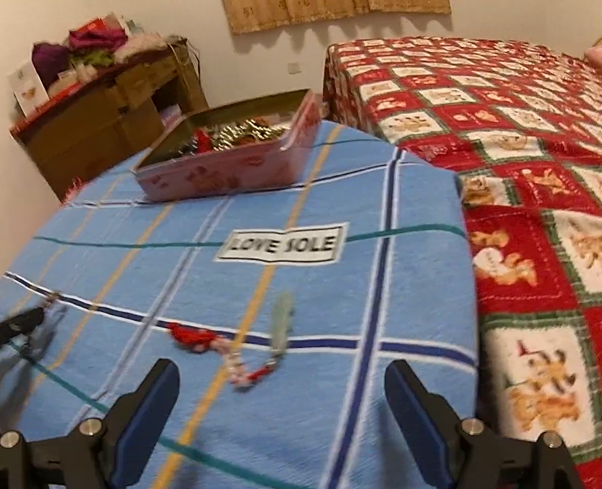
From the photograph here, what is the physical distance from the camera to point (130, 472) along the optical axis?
57mm

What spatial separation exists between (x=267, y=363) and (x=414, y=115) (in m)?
0.391

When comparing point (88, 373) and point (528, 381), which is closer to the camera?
point (528, 381)

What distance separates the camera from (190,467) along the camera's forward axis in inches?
4.57

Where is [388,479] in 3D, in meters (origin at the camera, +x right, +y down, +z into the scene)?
(0.040, 0.097, 0.100)

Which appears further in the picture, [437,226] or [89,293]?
[89,293]

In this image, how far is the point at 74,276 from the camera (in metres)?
0.277

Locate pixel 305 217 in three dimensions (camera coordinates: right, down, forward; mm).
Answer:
(4, -21, 246)

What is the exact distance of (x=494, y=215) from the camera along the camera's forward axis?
21.2 cm

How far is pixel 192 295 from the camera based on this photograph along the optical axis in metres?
0.217

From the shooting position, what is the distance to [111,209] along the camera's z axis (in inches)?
14.38

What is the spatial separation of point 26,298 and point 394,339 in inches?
15.82

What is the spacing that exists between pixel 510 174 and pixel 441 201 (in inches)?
5.04

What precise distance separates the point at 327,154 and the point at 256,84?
2.087m

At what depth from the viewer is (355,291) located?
17.7 centimetres

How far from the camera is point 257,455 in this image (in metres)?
0.118

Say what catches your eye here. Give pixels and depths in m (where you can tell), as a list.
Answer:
- open pink tin [226,172]: 0.298 m
- red patchwork bedspread [567,162]
- red tassel charm [196,338]: 0.175 m

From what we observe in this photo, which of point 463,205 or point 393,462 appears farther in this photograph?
point 463,205
